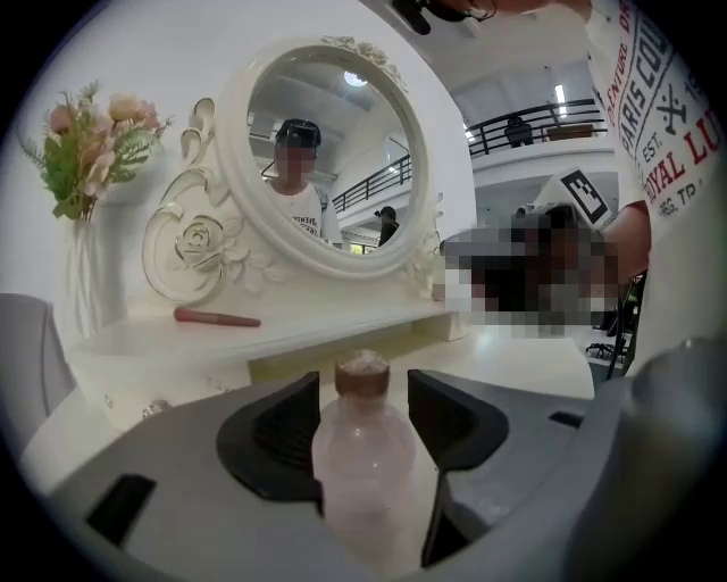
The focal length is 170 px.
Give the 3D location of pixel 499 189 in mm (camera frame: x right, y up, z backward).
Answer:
(2229, 1670, -2166)

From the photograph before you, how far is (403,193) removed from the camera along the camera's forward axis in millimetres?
3331

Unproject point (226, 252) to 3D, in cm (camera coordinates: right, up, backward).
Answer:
(-18.7, 5.0, -19.3)

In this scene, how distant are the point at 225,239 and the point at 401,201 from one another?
383.8cm

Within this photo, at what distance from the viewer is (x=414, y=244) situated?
41.8 cm

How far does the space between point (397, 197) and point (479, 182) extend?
1.75m

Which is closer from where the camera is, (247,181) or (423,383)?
(423,383)

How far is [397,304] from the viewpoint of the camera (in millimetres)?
413

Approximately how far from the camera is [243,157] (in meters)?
0.18

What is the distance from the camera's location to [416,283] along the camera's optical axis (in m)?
0.45

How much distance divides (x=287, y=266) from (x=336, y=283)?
9.0cm

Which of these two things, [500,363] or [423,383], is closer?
[423,383]

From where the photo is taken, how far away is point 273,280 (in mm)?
240

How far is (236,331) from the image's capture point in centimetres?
14.6

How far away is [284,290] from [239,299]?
0.07 metres

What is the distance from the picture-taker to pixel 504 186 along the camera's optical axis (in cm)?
204.1

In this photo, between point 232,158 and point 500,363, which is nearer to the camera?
point 232,158
